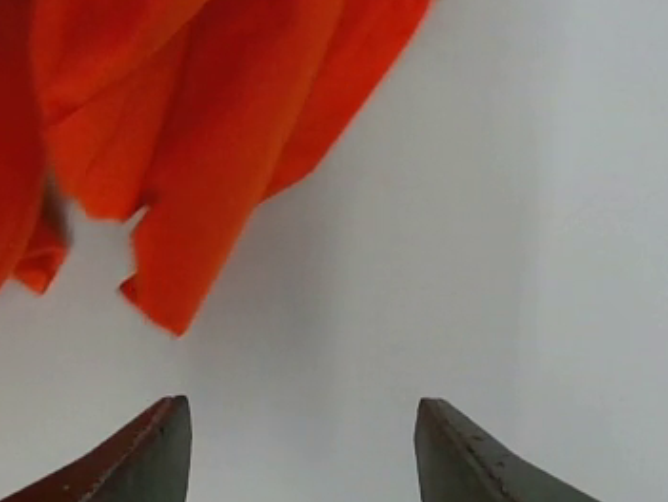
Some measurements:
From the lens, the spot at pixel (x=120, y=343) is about 9 in away.
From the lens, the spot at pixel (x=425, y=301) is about 9 in away.
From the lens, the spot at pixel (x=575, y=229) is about 9 in away.
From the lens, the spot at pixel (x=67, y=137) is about 7 in away.
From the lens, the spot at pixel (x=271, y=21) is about 8 in away.
